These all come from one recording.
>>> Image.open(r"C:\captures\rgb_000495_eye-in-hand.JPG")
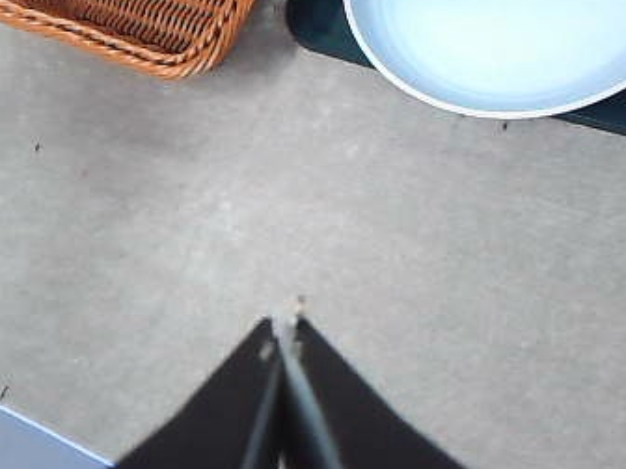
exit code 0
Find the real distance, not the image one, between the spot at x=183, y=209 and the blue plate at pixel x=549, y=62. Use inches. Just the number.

9.0

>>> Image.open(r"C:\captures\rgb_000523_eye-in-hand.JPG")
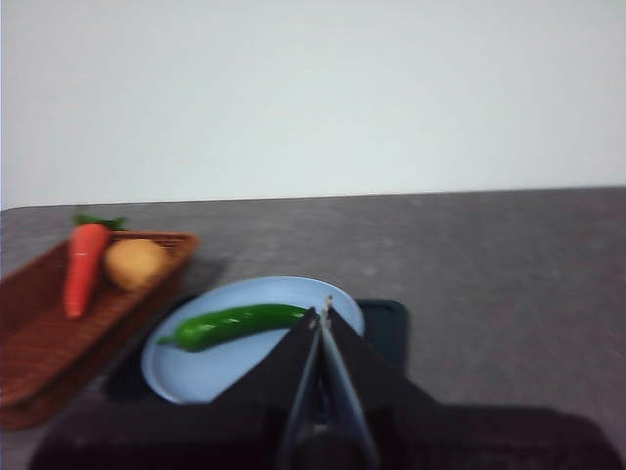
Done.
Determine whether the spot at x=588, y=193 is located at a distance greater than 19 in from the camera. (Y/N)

Y

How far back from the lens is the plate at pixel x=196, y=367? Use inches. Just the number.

16.2

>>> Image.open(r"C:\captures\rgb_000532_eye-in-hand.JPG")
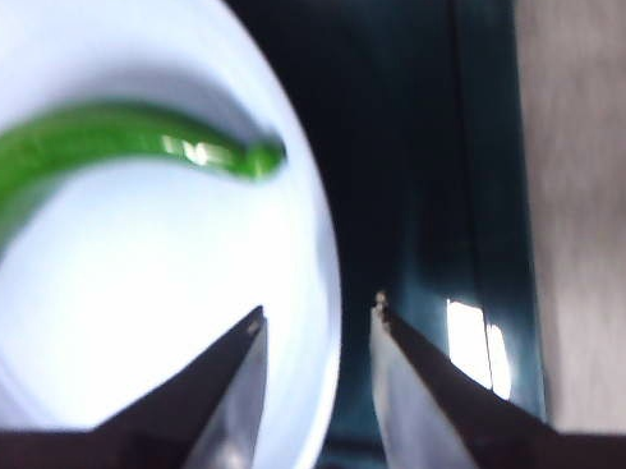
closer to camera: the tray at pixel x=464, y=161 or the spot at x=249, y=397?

spot at x=249, y=397

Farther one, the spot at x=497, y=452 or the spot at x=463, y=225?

spot at x=463, y=225

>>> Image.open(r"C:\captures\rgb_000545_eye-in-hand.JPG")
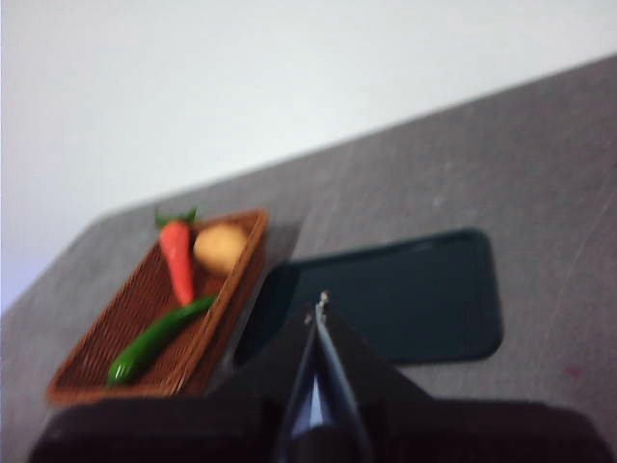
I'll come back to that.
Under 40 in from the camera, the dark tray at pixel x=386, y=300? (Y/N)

Y

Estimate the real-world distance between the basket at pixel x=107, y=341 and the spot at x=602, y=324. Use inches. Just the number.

20.3

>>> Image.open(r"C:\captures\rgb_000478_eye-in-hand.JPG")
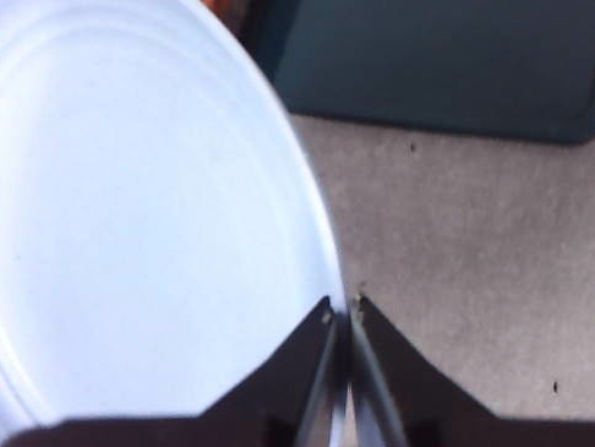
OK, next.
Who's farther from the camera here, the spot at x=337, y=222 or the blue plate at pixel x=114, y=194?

spot at x=337, y=222

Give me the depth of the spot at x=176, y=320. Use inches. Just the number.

7.3

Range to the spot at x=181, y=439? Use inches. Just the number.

2.3

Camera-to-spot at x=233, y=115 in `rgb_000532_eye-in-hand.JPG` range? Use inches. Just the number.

6.1

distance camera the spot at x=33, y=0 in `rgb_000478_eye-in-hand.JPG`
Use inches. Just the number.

6.5

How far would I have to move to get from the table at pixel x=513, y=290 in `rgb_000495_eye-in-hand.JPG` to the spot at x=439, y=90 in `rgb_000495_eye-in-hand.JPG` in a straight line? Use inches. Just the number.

4.7

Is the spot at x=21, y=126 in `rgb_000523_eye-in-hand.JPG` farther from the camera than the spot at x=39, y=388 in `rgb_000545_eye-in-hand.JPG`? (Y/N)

Y

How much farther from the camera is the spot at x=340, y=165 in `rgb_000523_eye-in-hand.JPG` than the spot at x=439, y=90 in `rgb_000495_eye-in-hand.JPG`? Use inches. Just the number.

12.5

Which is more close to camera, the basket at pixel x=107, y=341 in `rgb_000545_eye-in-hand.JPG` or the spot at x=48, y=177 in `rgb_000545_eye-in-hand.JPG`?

basket at pixel x=107, y=341 in `rgb_000545_eye-in-hand.JPG`

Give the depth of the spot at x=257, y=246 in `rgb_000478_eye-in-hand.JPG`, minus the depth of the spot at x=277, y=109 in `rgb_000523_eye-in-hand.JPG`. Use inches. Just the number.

-23.9

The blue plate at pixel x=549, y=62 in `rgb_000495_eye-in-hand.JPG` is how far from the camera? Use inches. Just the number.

18.4

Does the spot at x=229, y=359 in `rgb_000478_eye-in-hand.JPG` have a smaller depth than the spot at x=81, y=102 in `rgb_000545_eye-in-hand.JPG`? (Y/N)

Y

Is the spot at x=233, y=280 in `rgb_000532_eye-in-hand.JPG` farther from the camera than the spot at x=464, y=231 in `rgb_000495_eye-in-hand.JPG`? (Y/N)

N

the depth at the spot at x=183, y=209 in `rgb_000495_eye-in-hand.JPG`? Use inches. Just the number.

20.0

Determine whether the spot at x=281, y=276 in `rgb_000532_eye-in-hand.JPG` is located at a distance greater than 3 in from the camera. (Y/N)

Y

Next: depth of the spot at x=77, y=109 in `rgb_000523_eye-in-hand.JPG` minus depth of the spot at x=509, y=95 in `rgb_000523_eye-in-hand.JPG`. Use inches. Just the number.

6.1

